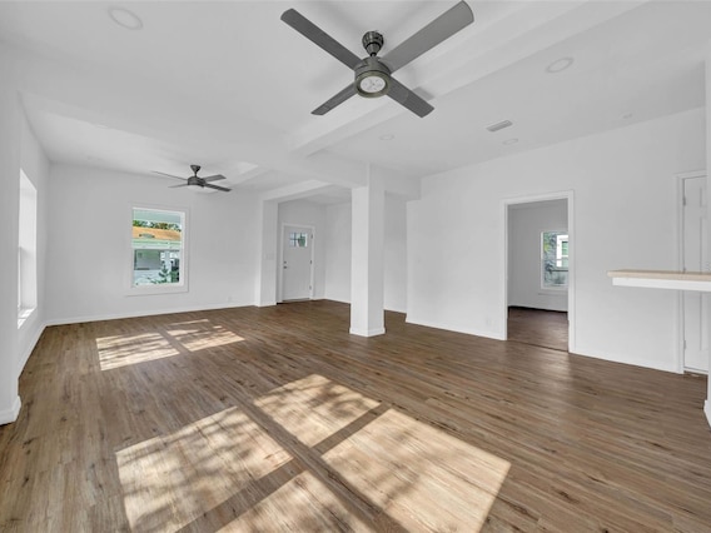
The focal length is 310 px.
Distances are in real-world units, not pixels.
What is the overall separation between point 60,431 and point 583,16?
13.8 feet

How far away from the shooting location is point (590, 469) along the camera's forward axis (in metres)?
1.82

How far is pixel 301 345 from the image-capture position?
13.9 ft

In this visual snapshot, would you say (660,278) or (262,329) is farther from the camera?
(262,329)

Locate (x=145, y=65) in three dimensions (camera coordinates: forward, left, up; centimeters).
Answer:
(246, 169, 161)

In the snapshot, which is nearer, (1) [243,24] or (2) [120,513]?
(2) [120,513]

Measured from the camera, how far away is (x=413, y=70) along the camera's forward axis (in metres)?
2.45

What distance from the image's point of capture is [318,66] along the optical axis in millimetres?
2469

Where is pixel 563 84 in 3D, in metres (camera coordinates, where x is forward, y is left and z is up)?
(2.68, -1.76, 1.54)

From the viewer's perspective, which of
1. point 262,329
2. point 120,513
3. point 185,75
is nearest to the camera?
point 120,513

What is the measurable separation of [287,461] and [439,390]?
1561 millimetres

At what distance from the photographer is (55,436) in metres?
2.01

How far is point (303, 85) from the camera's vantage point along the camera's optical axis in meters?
2.73

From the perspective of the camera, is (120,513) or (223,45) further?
(223,45)

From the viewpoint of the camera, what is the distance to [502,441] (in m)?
2.09

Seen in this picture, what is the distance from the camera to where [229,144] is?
11.1ft

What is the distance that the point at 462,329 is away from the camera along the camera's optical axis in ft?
16.8

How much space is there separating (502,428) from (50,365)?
14.5 feet

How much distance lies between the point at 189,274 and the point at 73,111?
4.37 m

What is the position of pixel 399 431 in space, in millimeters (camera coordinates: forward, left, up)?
(2178, -308, -1151)

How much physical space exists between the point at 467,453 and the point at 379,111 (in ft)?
9.17

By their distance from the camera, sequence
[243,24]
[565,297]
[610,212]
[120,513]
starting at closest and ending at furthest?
[120,513] → [243,24] → [610,212] → [565,297]

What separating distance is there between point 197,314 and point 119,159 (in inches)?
120
